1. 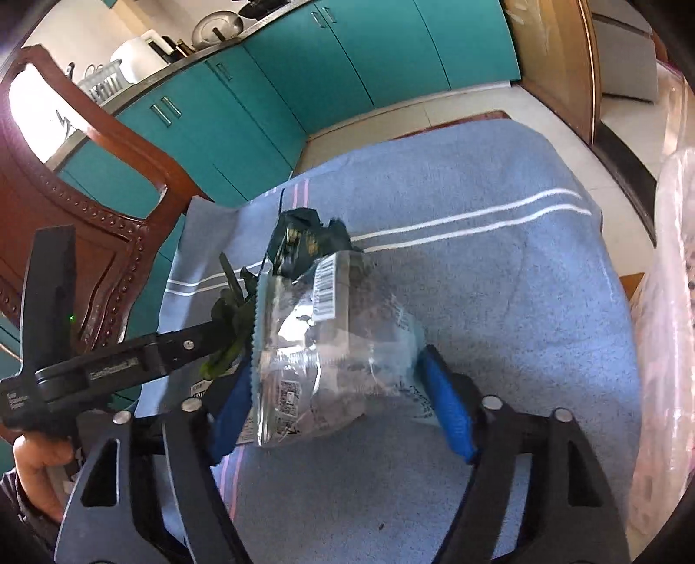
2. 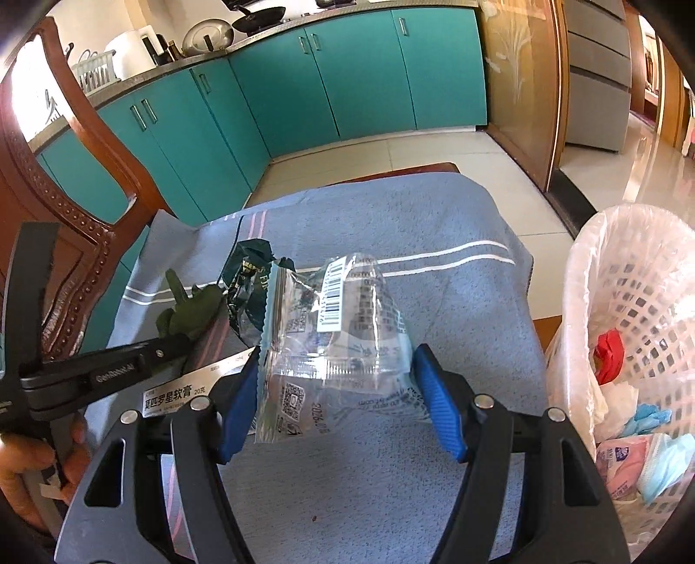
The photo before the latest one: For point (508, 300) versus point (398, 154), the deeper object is point (398, 154).
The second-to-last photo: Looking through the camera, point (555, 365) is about 3.5 in away.
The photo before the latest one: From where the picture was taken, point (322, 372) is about 3.5 in away.
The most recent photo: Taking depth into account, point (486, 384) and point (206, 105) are 48.9 in apart.
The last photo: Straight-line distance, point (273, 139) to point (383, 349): 60.9 in.
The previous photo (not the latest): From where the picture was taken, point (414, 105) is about 44.9 in away.
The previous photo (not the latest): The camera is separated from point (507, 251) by 5.1 in.
